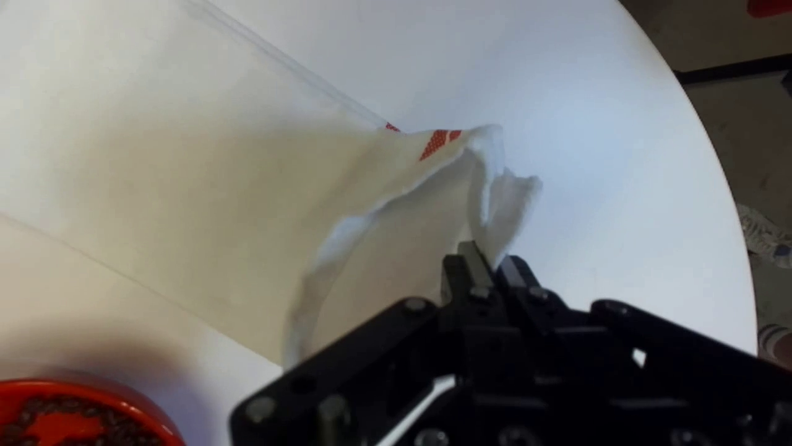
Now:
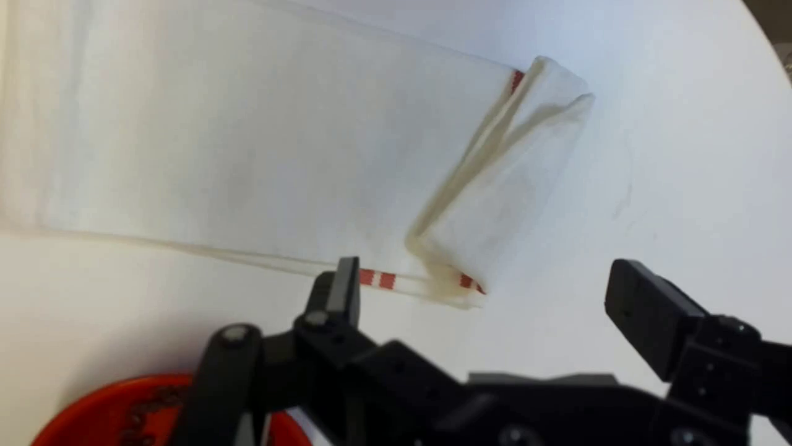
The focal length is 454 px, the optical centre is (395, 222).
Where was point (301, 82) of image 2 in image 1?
[315, 130]
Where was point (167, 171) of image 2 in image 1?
[154, 174]
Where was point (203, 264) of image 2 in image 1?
[158, 276]
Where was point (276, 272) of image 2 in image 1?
[231, 304]
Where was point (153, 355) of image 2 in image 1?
[72, 354]
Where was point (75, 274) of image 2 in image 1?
[18, 249]
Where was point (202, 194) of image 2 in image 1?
[182, 206]
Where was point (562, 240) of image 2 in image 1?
hidden
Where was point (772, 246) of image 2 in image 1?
hidden
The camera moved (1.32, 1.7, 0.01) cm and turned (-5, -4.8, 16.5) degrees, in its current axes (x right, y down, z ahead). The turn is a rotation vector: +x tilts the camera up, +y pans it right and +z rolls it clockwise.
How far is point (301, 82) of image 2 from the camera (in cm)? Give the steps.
In image 1: (315, 130)
Lens distortion: small
With the camera's turn undone = (315, 130) rotated by (5, 4.8, -16.5) degrees = (324, 111)
Parallax in y = 111 − 82 = 29 px
Pixels from centre = 111 − 222 = -111 px
Depth = (focal length × move down − pixels from centre × move ahead) / parallax = (454 × 1.7 − (-111) × 0.01) / 29 = (771.8 − (-1.11)) / 29 = 772.91 / 29 = 26.7 cm
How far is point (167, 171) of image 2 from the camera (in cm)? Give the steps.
In image 1: (154, 174)
Lens distortion: small
With the camera's turn undone = (154, 174) rotated by (5, 4.8, -16.5) degrees = (190, 200)
Parallax in y = 200 − 171 = 29 px
Pixels from centre = 200 − 222 = -22 px
Depth = (focal length × move down − pixels from centre × move ahead) / parallax = (454 × 1.7 − (-22) × 0.01) / 29 = (771.8 − (-0.22)) / 29 = 772.02 / 29 = 26.6 cm
